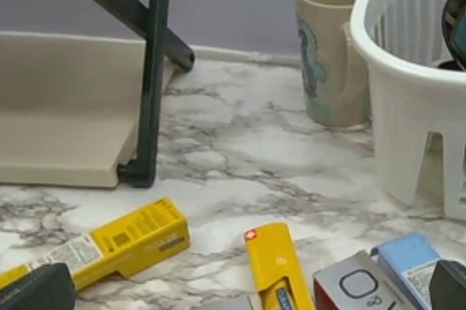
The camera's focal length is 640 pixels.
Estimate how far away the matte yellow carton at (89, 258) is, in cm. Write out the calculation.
Real span ≈ 3.8 cm
Edges: (80, 237), (99, 278)
Span in pixels = √((99 − 80)² + (278 − 237)²) = 45 px
Distance = focal length × real span ÷ span in pixels = 640 × 3.8 ÷ 45 = 54.0 cm
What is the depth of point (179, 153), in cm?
65.7
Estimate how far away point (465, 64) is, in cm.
54.1
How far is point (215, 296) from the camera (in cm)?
51.1
